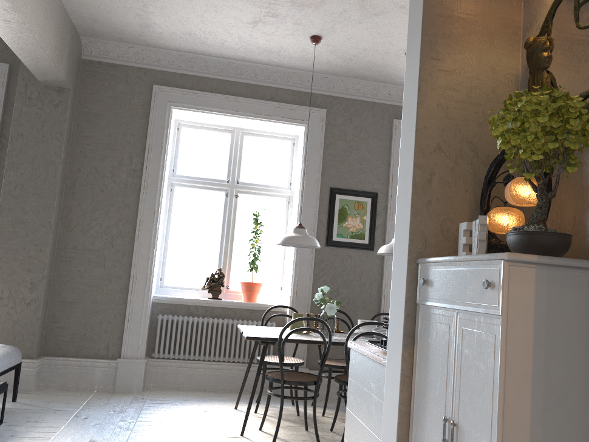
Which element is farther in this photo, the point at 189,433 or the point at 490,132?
the point at 189,433

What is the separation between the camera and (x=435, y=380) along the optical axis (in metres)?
1.88

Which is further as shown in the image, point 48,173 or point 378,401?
point 48,173

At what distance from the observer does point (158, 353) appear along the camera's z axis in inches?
212

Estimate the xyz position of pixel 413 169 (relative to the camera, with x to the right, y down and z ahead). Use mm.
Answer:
(485, -208, 2169)

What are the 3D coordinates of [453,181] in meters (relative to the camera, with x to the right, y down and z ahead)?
(0.66, -0.16, 2.19)

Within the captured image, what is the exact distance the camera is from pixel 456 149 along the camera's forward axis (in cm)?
221

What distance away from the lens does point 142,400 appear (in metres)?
4.84

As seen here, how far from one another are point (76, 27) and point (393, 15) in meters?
2.88

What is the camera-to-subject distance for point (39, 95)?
198 inches

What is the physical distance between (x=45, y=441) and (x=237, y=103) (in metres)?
3.43

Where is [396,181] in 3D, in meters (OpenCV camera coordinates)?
(1.08, -0.42, 5.70)

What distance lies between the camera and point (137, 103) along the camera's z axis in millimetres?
5364

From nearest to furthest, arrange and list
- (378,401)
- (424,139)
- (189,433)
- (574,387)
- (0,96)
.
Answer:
(574,387)
(424,139)
(378,401)
(189,433)
(0,96)

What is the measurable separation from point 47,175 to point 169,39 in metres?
1.68

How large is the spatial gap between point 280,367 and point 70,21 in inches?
139

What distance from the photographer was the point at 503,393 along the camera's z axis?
1453mm

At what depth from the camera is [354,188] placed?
5.65 metres

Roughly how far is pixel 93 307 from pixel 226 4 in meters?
2.99

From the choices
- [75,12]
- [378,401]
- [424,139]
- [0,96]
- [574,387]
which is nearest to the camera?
[574,387]

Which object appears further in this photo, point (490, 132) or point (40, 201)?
point (40, 201)

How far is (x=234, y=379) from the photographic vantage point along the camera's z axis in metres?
5.46

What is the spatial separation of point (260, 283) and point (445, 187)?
141 inches
